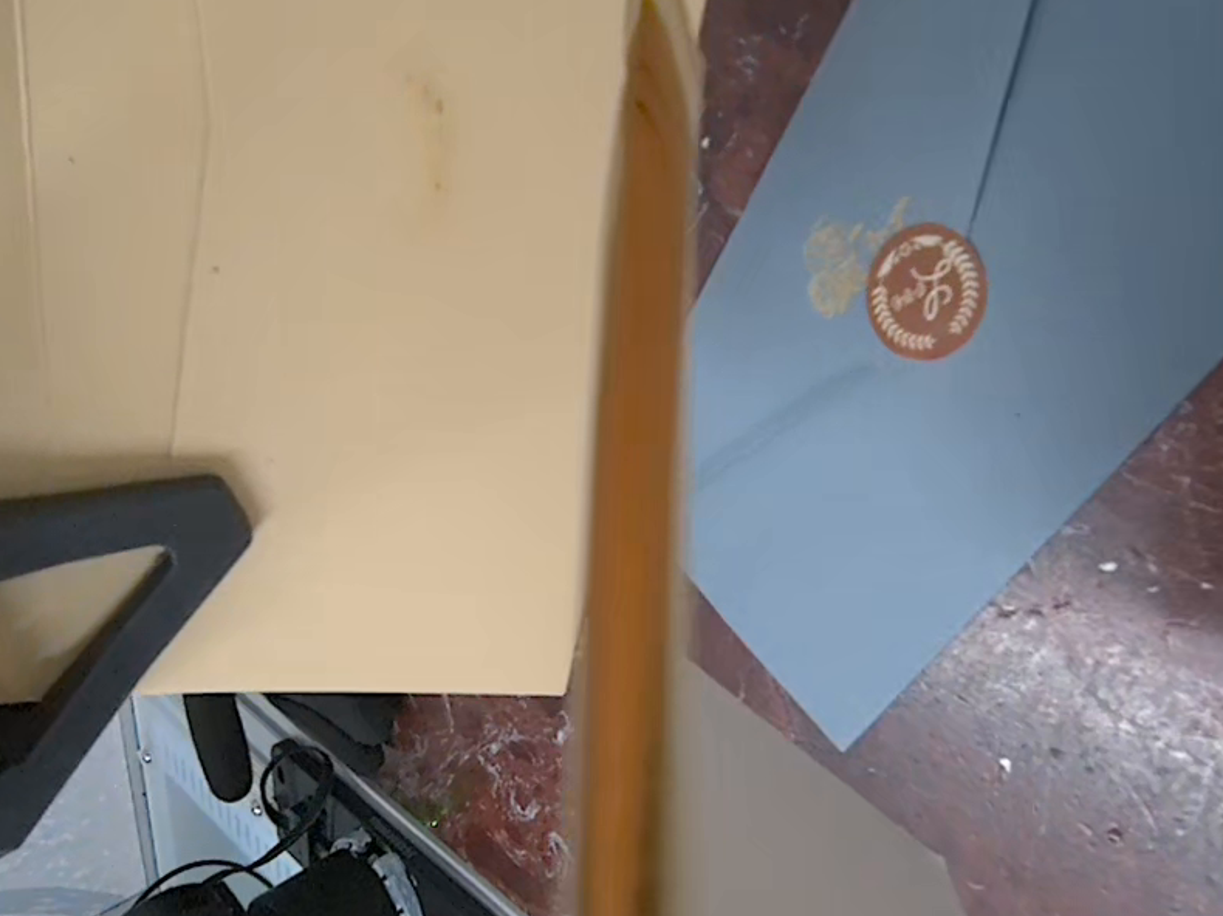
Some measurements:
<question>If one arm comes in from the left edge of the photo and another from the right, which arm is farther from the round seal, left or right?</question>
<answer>left</answer>
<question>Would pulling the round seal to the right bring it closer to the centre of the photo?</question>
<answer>no</answer>
